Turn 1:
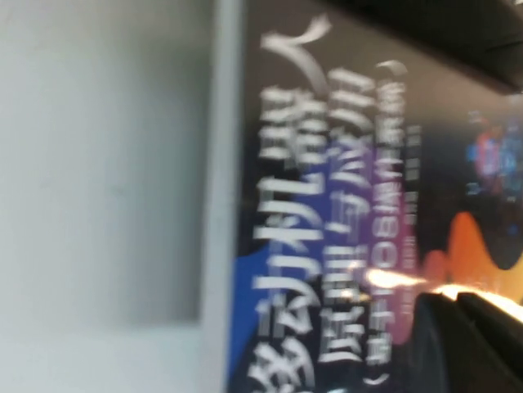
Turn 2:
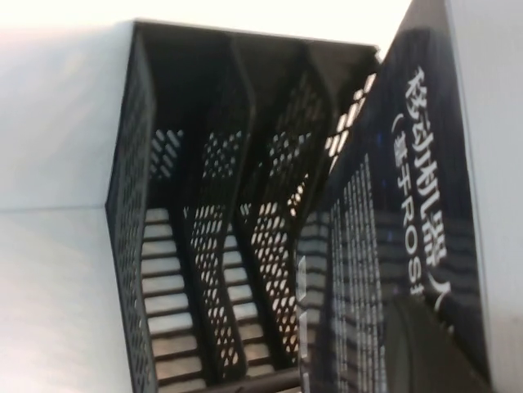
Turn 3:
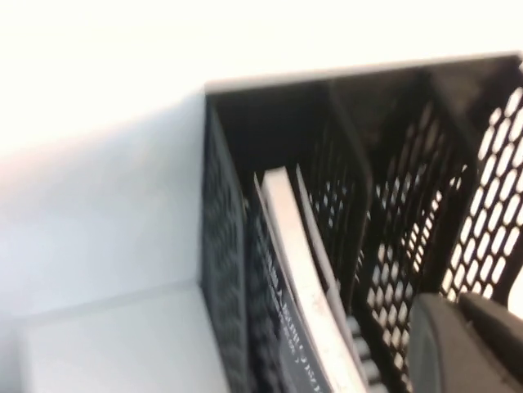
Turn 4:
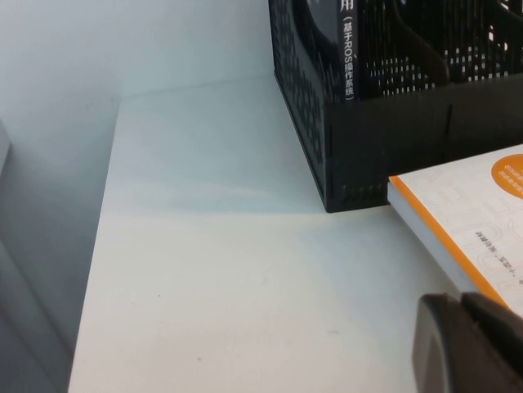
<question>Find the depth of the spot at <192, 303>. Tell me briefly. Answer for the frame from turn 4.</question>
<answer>32.5 cm.</answer>
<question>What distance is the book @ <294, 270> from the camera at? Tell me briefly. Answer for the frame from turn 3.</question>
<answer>Estimated at 30.1 cm.</answer>
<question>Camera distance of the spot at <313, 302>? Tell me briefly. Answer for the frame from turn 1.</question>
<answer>Approximately 20.4 cm.</answer>
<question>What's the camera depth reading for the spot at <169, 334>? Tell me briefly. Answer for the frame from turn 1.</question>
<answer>About 23.8 cm.</answer>
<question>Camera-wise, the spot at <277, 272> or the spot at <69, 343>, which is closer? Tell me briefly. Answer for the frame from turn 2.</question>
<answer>That would be the spot at <69, 343>.</answer>
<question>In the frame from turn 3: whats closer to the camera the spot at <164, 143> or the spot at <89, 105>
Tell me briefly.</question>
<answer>I'd say the spot at <89, 105>.</answer>
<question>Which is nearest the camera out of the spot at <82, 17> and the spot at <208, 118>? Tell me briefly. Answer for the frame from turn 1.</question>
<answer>The closer one is the spot at <82, 17>.</answer>
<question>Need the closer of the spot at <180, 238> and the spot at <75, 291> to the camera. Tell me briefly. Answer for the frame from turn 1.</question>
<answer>The spot at <75, 291> is closest.</answer>
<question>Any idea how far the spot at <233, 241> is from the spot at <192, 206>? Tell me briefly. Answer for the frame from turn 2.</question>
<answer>Straight line: 9.9 cm.</answer>
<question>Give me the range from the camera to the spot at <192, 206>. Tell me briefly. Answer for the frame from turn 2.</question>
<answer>Approximately 58.5 cm.</answer>
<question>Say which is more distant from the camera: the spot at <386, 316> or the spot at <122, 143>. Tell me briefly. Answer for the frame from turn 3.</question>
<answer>That's the spot at <386, 316>.</answer>
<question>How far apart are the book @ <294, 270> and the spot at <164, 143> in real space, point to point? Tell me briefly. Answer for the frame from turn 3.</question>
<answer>They're about 15.1 cm apart.</answer>
